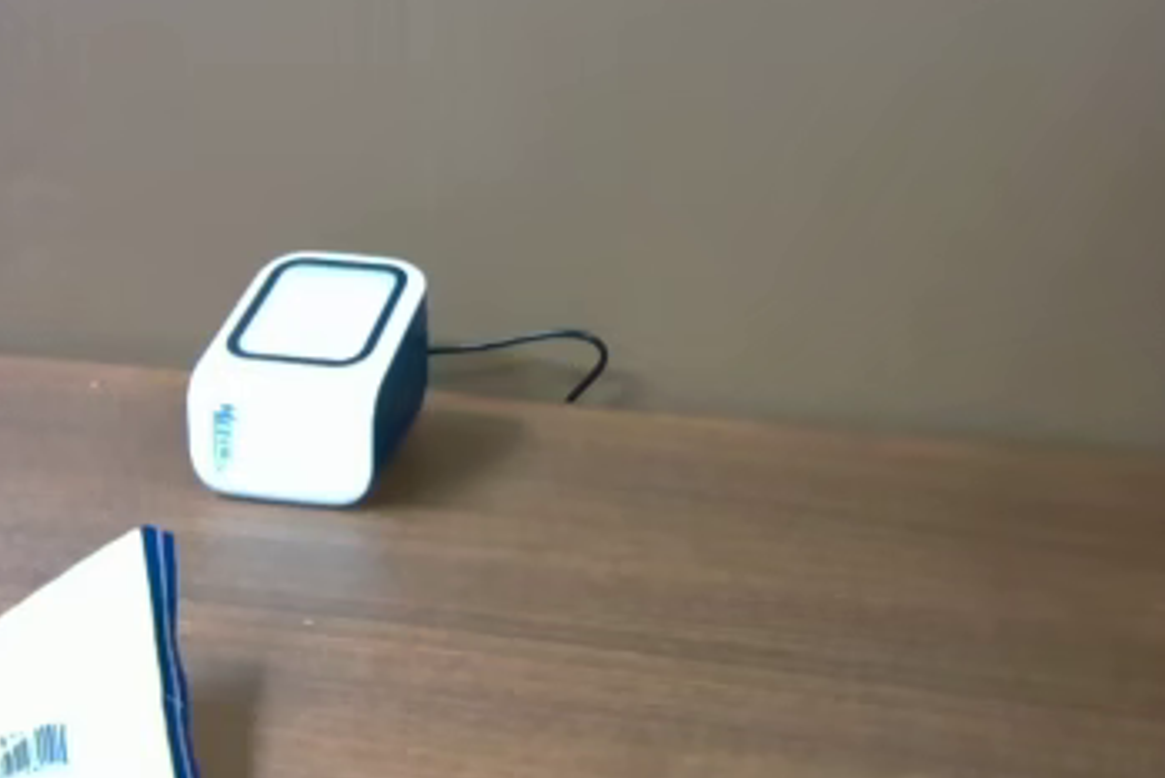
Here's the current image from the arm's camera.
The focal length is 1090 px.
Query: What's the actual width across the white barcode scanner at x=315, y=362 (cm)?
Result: 10.7 centimeters.
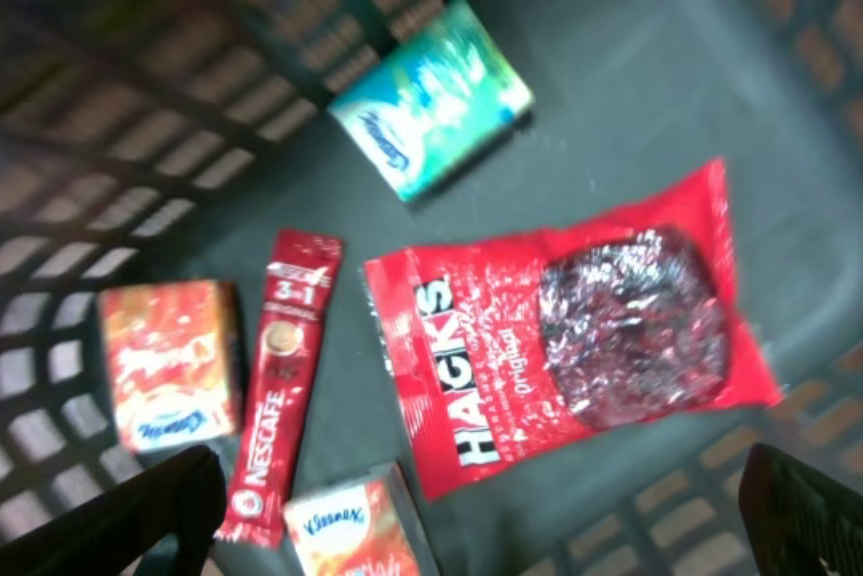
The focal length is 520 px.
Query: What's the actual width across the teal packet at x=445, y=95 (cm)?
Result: 7.1 centimeters.
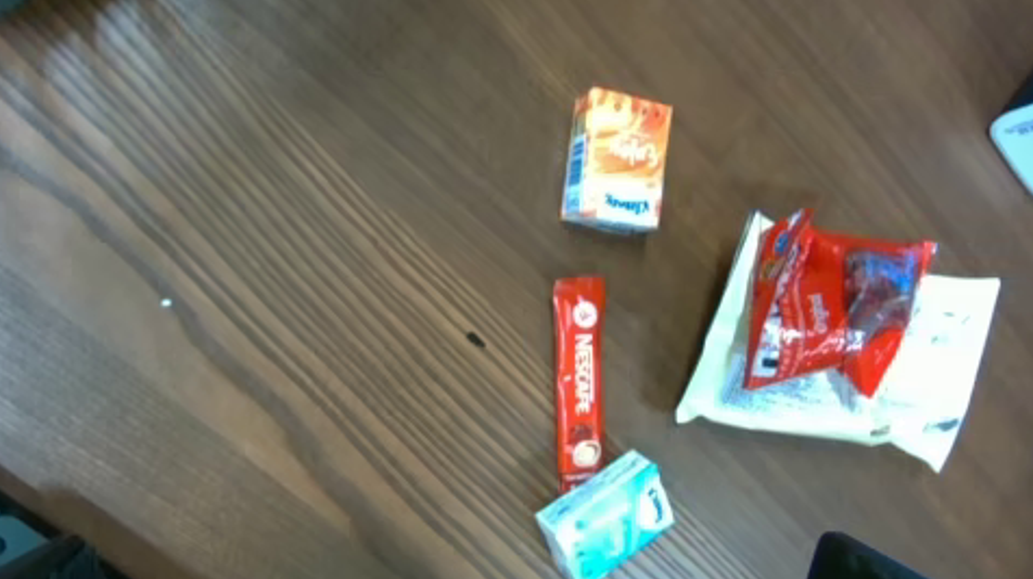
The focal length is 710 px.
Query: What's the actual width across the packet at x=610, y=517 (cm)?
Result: 4.8 centimeters.
